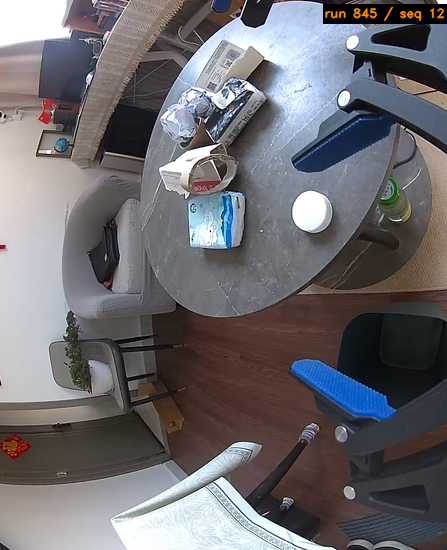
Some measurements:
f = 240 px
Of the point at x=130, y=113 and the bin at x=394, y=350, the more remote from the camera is the point at x=130, y=113.
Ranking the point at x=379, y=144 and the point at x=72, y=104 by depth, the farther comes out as the point at x=72, y=104.
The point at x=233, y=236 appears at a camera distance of 8.7 inches.
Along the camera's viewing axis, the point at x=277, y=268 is 7.8 inches out.
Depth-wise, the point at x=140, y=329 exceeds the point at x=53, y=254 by 14.7 inches.
